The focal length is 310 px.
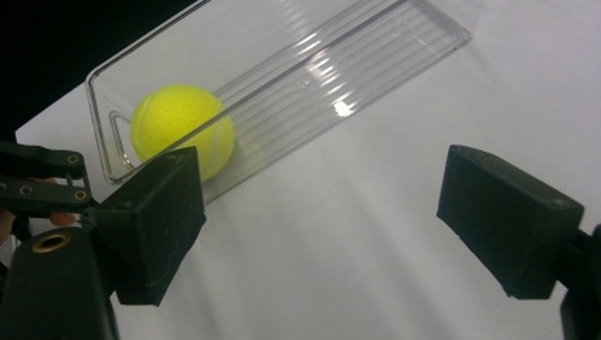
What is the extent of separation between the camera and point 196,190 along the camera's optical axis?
9.2 cm

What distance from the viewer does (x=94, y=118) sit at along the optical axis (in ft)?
0.629

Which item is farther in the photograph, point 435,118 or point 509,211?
point 435,118

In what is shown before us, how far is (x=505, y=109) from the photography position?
20.0 centimetres

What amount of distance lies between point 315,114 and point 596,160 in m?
0.172

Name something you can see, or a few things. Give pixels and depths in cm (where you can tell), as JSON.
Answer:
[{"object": "container", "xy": [340, 70], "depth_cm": 24.5}, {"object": "ball", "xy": [182, 128]}]

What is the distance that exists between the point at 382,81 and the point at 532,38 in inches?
4.16

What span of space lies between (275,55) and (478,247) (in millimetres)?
234

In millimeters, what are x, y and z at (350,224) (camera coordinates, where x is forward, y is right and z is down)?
(199, 33, 35)

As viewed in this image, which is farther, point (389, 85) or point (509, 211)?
point (389, 85)

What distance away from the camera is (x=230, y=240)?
0.217 metres

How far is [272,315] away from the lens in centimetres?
18.9

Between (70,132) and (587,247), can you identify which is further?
(70,132)

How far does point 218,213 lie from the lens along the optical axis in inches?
8.98

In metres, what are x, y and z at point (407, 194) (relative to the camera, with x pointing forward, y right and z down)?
(0.196, 0.069, 0.016)

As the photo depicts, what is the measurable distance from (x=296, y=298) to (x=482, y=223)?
0.446 feet

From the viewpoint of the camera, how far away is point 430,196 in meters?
0.192

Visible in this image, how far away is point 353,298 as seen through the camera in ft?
0.594
